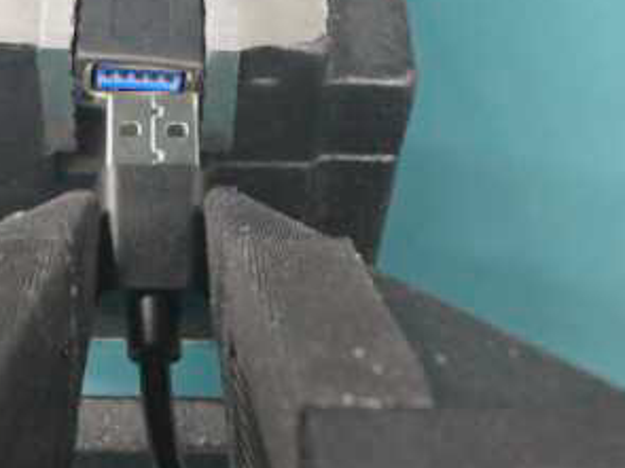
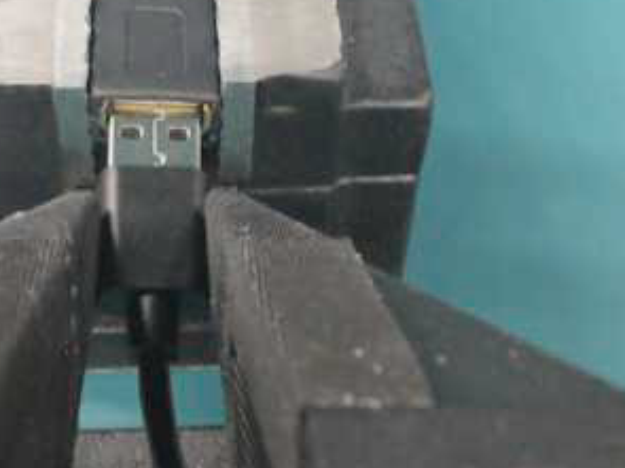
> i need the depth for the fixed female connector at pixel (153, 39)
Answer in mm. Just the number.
193
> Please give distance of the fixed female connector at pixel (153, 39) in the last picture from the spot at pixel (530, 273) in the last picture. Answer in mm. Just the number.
81
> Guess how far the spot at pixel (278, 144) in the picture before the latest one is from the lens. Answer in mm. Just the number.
203
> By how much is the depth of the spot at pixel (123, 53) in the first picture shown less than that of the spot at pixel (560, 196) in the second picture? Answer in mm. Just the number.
65
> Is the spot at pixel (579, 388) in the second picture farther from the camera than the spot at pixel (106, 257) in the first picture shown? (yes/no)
no
